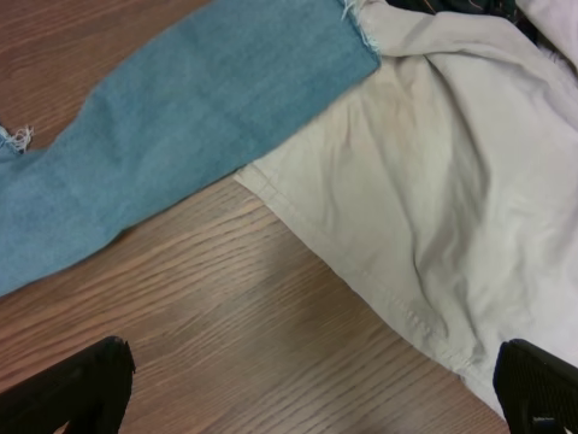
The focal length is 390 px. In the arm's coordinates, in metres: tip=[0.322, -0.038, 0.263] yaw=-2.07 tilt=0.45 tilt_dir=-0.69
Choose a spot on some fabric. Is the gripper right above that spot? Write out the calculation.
Fabric: at (456, 186)
Spot straight below the gripper: (287, 254)
Offset right in the image ≈ 0.145 m
Offset up in the image ≈ 0.063 m
Image right, in the arm's axes = (cos(yaw), sin(yaw)) = (cos(-2.07), sin(-2.07)) = (-0.479, -0.878)
Image up, in the arm's axes = (-sin(yaw), cos(yaw)) = (0.878, -0.479)
Move = offset right × image right + offset up × image up = 0.145 × (-0.479, -0.878) + 0.063 × (0.878, -0.479) = (-0.014, -0.157) m
Target = tip + move = (0.322, -0.038) + (-0.014, -0.157) = (0.308, -0.195) m
Length of the move = √((-0.014)² + (-0.157)²) = 0.158 m
Lined up (within 0.02 m)? 0.158 ≥ 0.02, so no
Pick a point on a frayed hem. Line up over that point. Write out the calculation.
Frayed hem: at (18, 140)
Spot straight below the gripper: (287, 254)
Offset right in the image ≈ -0.246 m
Offset up in the image ≈ 0.102 m
Image right, in the arm's axes = (cos(yaw), sin(yaw)) = (cos(-2.07), sin(-2.07)) = (-0.479, -0.878)
Image up, in the arm's axes = (-sin(yaw), cos(yaw)) = (0.878, -0.479)
Move = offset right × image right + offset up × image up = -0.246 × (-0.479, -0.878) + 0.102 × (0.878, -0.479) = (0.207, 0.167) m
Target = tip + move = (0.322, -0.038) + (0.207, 0.167) = (0.529, 0.129) m
Length of the move = √(0.207² + 0.167²) = 0.266 m
Lined up already (within 0.02 m)? 0.266 ≥ 0.02, so no
